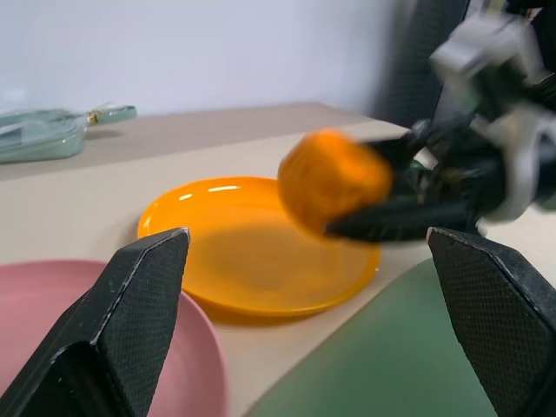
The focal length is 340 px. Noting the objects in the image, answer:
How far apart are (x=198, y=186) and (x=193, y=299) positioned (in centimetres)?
15.0

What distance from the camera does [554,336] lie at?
0.057 m

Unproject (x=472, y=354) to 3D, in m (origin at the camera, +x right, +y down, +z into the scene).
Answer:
(0.046, 0.035, 0.080)

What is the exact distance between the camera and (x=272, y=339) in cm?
21.4

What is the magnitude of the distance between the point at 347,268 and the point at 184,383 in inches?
6.07

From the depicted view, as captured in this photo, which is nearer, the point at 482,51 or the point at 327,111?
the point at 482,51

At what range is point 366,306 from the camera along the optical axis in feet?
0.824

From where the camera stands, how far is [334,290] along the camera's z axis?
254 millimetres

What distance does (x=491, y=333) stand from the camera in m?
0.072

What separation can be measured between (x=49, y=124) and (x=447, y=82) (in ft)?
1.581

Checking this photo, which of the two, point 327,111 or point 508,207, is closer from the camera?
point 508,207

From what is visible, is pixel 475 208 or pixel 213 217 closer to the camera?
pixel 475 208

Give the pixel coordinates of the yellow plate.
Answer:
(253, 252)

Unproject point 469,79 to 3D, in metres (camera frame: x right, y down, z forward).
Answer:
(0.098, -0.067, 0.173)

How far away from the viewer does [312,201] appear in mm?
199

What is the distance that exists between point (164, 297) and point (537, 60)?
18.8cm

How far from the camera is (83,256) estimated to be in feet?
0.854

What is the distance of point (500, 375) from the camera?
7.0cm
